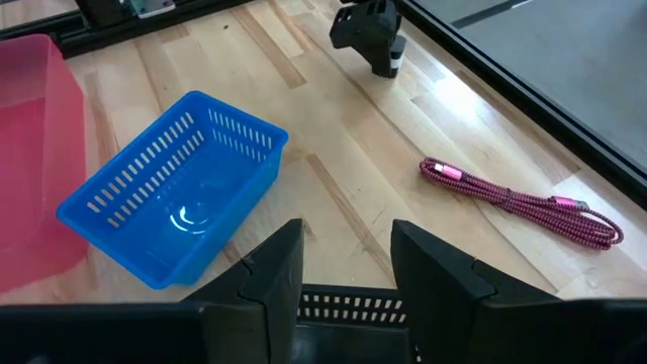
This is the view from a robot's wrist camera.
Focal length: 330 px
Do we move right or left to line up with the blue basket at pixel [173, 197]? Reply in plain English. For the blue basket at pixel [173, 197], it's left.
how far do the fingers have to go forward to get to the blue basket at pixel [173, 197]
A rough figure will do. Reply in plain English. Around 19 cm forward.
